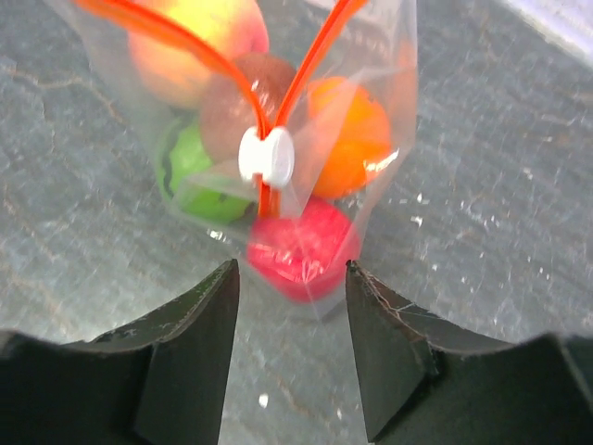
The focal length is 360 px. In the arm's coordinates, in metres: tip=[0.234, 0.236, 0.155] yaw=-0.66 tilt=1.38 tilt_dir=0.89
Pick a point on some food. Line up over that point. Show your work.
Food: at (301, 254)
Going straight down, the gripper lands at: (274, 334)
Offset right in the picture: about 0.012 m
Offset up in the picture: about 0.033 m
Picture right, in the arm's axes = (cos(yaw), sin(yaw)) = (cos(-0.66), sin(-0.66)) = (0.790, -0.613)
Picture up, in the arm's axes = (-sin(yaw), cos(yaw)) = (0.613, 0.790)
Move = offset right * picture right + offset up * picture up = 0.012 * (0.790, -0.613) + 0.033 * (0.613, 0.790) = (0.030, 0.019) m
Goal = tip + move = (0.234, 0.236) + (0.030, 0.019) = (0.264, 0.255) m
Distance to move = sqrt(0.030^2 + 0.019^2) = 0.036 m
Lined up already (within 0.02 m)? 0.036 >= 0.02, so no
